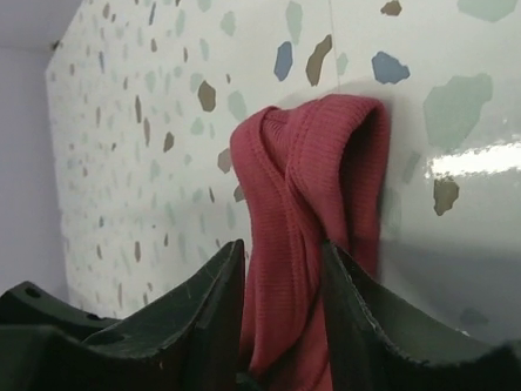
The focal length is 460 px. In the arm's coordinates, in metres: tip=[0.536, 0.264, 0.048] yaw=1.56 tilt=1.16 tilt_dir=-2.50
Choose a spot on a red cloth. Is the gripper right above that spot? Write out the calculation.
Red cloth: pixel (309, 163)
Spot straight below the gripper: (315, 248)
Gap right in the picture ≈ 0.006 m
Gap up in the picture ≈ 0.029 m
Picture right, in the arm's axes = (cos(yaw), sin(yaw)) = (cos(1.56), sin(1.56)) = (0.011, 1.000)
Picture up, in the arm's axes = (-sin(yaw), cos(yaw)) = (-1.000, 0.011)
Move = gap right × picture right + gap up × picture up = 0.006 × (0.011, 1.000) + 0.029 × (-1.000, 0.011) = (-0.029, 0.006) m
New position = tip + move = (0.536, 0.264) + (-0.029, 0.006) = (0.507, 0.270) m
Length of the move = √((-0.029)² + 0.006²) = 0.030 m
Lined up (within 0.02 m)? 0.030 ≥ 0.02, so no
